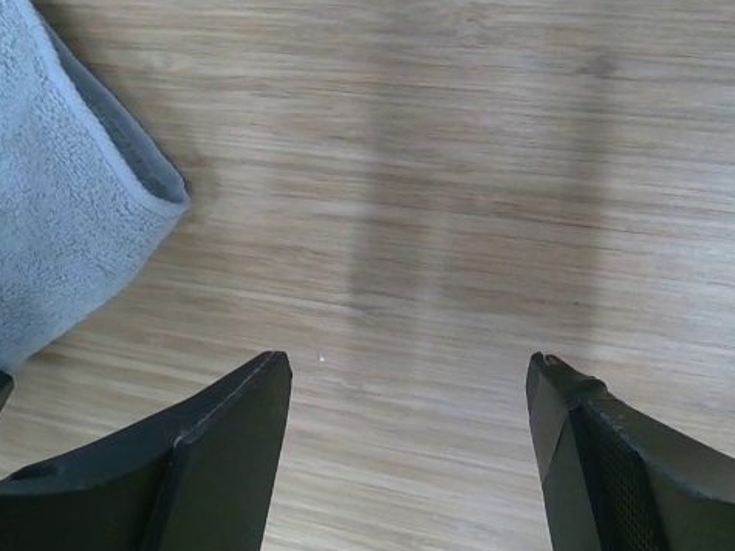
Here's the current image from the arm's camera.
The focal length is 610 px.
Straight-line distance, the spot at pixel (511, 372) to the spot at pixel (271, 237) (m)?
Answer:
In the real scene, the spot at pixel (511, 372) and the spot at pixel (271, 237) are separated by 0.088 m, point to point.
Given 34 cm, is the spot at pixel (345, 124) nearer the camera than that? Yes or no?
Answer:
Yes.
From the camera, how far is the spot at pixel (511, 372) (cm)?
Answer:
The z-distance from the camera to the spot at pixel (511, 372) is 18.6 cm.
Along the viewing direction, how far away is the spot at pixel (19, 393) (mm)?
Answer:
The spot at pixel (19, 393) lies at roughly 258 mm from the camera.
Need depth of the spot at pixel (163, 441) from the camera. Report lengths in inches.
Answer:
The spot at pixel (163, 441) lies at roughly 3.6 in from the camera.
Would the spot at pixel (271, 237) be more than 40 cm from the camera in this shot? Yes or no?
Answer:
No.
